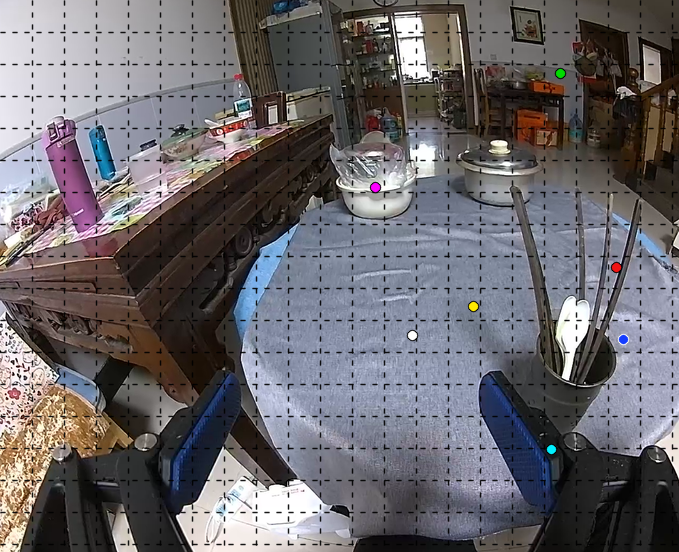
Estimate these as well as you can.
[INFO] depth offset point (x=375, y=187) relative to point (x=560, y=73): -2606 mm
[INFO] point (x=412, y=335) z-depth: 415 mm
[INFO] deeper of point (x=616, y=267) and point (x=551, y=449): point (x=616, y=267)
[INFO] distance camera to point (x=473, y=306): 437 mm
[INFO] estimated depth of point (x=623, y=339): 314 mm
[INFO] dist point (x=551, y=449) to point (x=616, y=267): 585 mm
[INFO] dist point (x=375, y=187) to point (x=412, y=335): 359 mm
